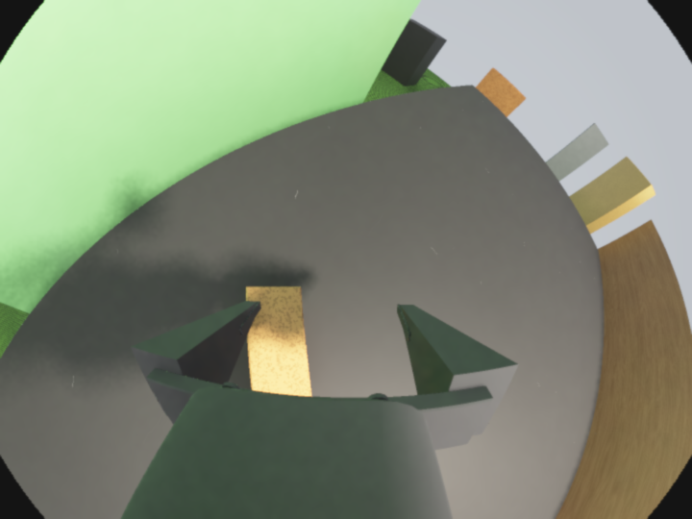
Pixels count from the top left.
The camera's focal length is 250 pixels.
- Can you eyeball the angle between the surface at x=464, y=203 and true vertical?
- 90 deg
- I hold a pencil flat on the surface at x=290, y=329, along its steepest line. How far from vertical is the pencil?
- 90 deg
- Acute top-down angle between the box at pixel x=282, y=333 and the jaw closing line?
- 82 deg
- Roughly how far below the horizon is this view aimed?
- 60 deg
